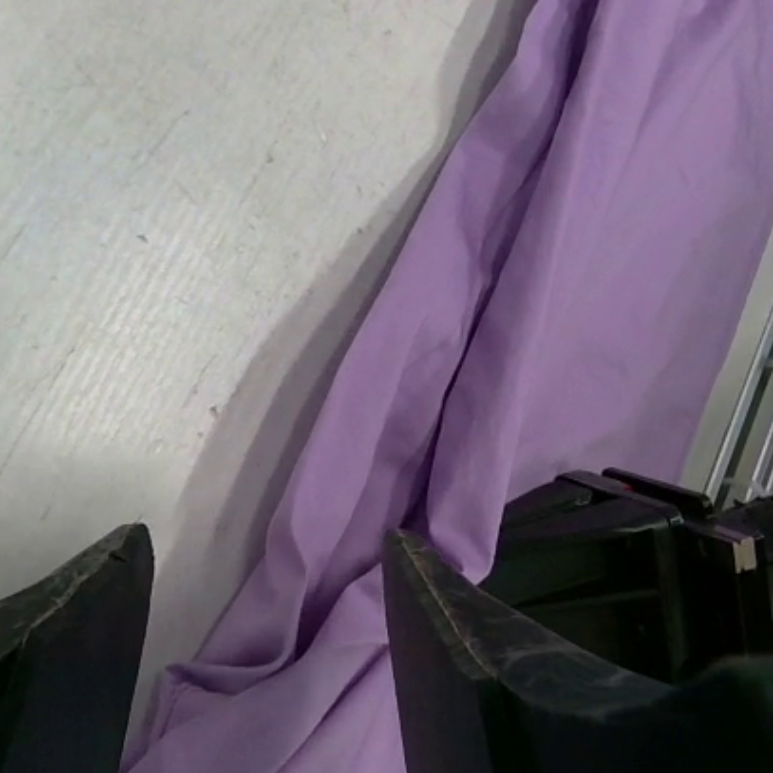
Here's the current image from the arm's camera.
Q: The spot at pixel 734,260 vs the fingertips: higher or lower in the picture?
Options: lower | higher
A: higher
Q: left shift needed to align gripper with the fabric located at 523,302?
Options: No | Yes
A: No
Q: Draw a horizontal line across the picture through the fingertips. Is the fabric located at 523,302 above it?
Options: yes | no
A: yes
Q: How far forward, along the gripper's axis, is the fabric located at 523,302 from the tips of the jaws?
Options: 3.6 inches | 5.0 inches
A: 3.6 inches
